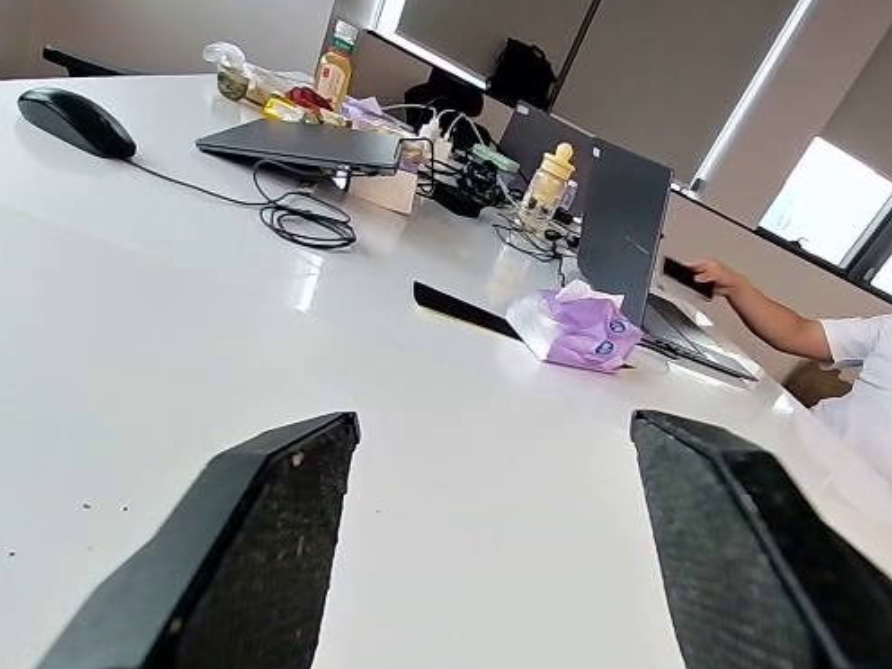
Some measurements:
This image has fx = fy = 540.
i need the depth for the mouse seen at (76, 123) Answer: 508 millimeters
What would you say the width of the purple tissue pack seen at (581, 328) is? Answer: 94 millimeters
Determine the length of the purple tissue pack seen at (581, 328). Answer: 151 millimeters
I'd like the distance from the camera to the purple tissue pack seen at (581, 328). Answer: 580 millimeters
